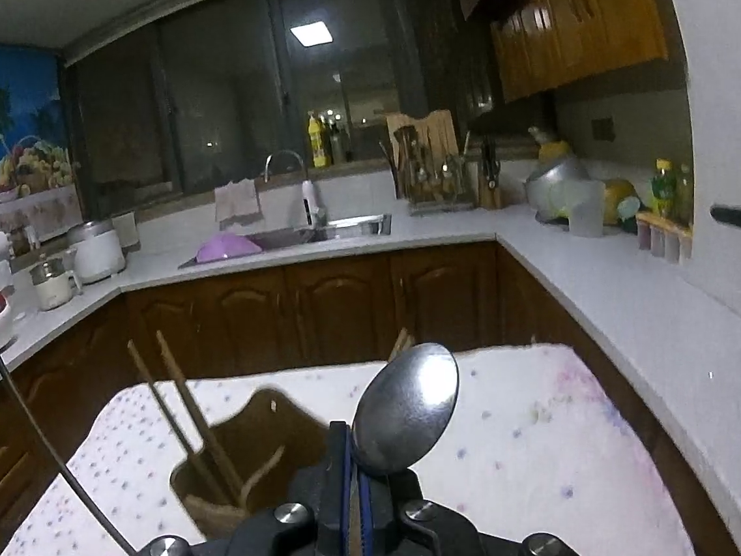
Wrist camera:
length the spoon at (406,406) please
1.4 inches.

Range to the white flowered cloth at (536,450)?
16.1 inches.

